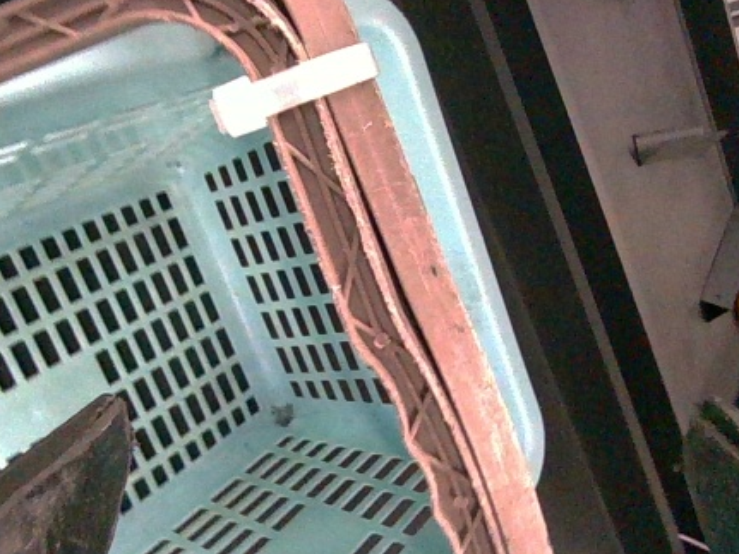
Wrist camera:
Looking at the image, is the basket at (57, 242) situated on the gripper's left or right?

Confirmed: left.

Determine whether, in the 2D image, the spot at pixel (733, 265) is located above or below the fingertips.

In the 2D image, the spot at pixel (733, 265) is above the fingertips.

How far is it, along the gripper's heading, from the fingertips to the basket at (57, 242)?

11 inches.

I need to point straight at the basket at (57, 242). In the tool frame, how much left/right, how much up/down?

Go 7 inches to the left and 4 inches down.

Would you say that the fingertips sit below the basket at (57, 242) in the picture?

Yes.

